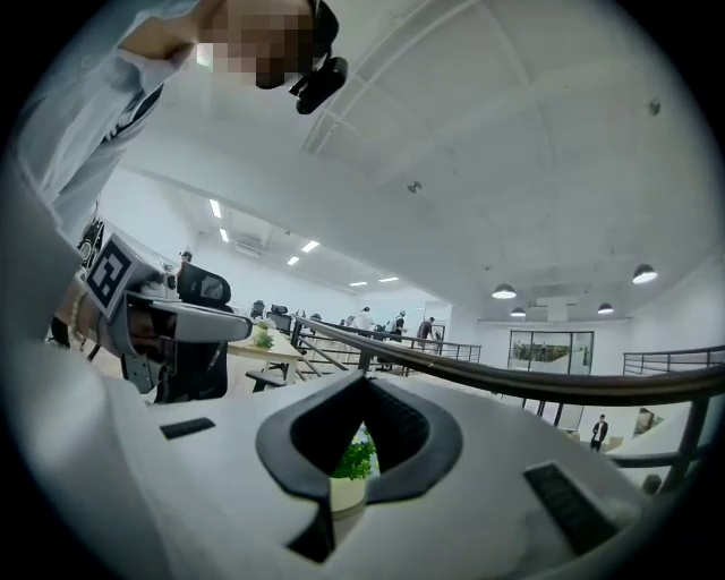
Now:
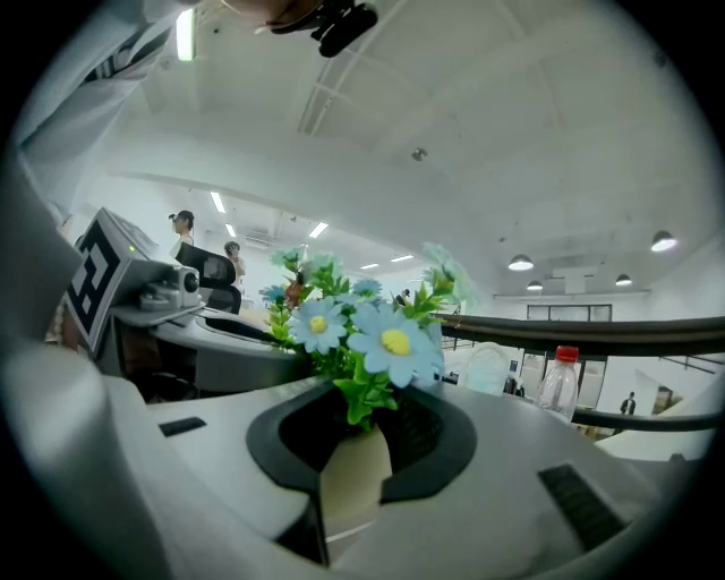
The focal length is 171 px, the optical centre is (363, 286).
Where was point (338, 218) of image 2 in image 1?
[331, 238]
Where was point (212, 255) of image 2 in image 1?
[209, 274]
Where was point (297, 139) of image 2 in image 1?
[300, 158]
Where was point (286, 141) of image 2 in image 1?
[289, 158]
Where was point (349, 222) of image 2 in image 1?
[341, 244]
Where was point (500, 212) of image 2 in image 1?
[486, 243]
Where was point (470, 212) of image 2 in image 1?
[458, 241]
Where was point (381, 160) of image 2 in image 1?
[377, 186]
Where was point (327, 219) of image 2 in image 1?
[321, 239]
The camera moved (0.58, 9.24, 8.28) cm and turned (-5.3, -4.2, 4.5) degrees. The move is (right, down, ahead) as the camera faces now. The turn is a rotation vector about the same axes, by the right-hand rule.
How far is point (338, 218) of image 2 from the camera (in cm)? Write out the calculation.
In image 1: (331, 238)
Lens distortion: small
Corrected for the turn = (331, 238) rotated by (5.3, 4.2, -4.5) degrees = (339, 223)
Disparity in y = 223 - 218 = 5 px, too small to triangulate
Depth by eye: about 240.2 cm
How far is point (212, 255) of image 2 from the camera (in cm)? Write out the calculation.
In image 1: (209, 274)
Lens distortion: too large to triangulate
Depth by eye: about 71.2 cm
